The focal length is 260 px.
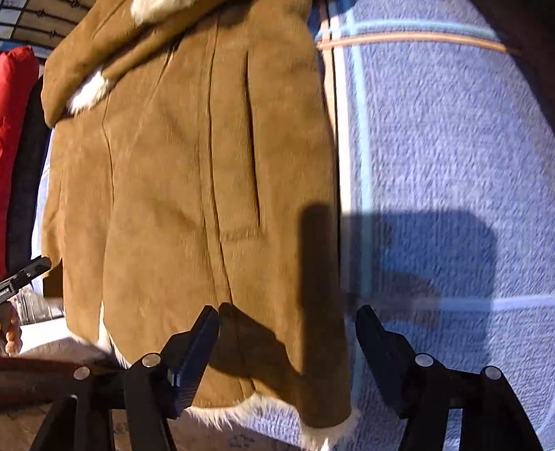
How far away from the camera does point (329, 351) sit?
0.364 feet

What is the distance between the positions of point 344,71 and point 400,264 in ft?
0.364

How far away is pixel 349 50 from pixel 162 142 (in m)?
0.130

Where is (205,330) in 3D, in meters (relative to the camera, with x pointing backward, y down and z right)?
(-0.098, 0.044, -0.030)

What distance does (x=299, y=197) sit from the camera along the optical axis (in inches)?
4.76

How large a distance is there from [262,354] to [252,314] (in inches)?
0.91

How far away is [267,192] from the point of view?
0.127 metres

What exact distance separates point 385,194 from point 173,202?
11.9 cm

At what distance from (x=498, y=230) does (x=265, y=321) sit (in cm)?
13.1

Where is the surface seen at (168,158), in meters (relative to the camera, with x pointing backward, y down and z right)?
(-0.149, -0.043, -0.069)

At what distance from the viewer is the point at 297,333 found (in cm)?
11.6

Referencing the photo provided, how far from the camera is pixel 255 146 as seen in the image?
0.132m

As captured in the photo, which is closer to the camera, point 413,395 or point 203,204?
point 413,395

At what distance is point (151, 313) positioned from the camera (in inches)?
5.82

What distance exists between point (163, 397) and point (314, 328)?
0.075m

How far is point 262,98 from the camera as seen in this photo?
12.9 centimetres

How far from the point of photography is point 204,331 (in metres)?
0.097

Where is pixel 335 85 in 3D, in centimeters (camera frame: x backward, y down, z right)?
(-12.8, -8.0, 3.2)

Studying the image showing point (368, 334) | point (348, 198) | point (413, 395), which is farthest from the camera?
point (348, 198)

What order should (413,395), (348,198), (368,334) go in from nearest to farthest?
(413,395)
(368,334)
(348,198)

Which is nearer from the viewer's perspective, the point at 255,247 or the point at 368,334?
the point at 368,334

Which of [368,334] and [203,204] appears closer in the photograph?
[368,334]

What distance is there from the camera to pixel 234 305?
132 mm
